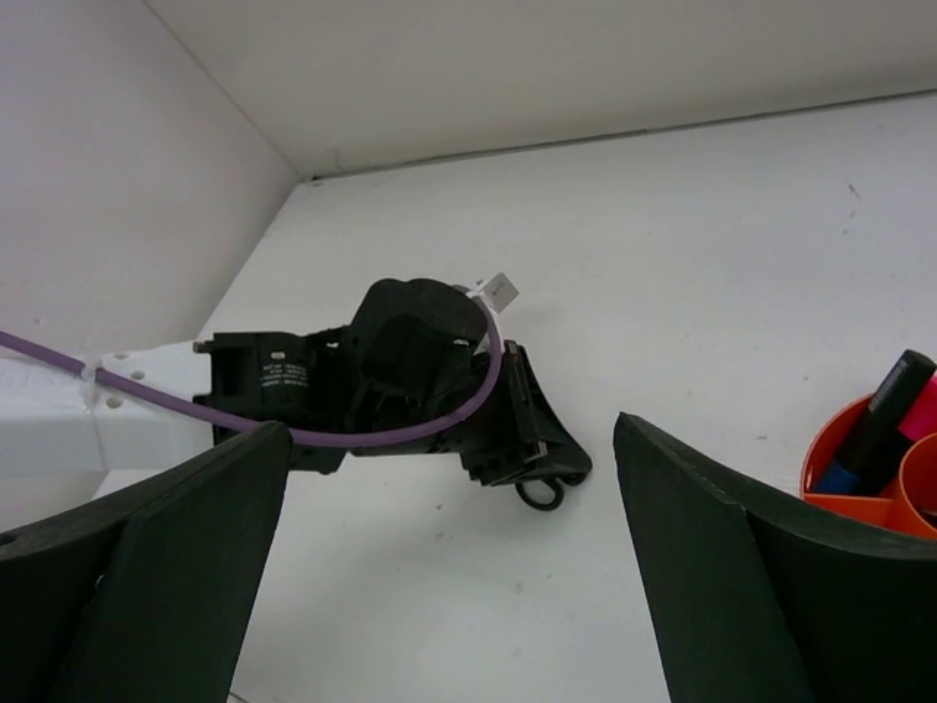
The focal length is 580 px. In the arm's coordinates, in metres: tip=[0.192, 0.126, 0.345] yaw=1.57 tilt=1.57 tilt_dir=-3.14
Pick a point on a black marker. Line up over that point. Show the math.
Black marker: pixel (889, 403)
Going straight down, the gripper lands at: (679, 672)
Error right in the picture ≈ 0.156 m
Error up in the picture ≈ 0.099 m
Picture right, in the arm's axes = (cos(yaw), sin(yaw)) = (cos(1.57), sin(1.57)) = (0.001, 1.000)
Picture up, in the arm's axes = (-sin(yaw), cos(yaw)) = (-1.000, 0.001)
Move = error right × picture right + error up × picture up = 0.156 × (0.001, 1.000) + 0.099 × (-1.000, 0.001) = (-0.099, 0.156) m
Goal = tip + move = (0.192, 0.126) + (-0.099, 0.156) = (0.093, 0.282) m
Distance to move = √((-0.099)² + 0.156²) = 0.185 m
Lined up already (within 0.02 m)? 0.185 ≥ 0.02, so no
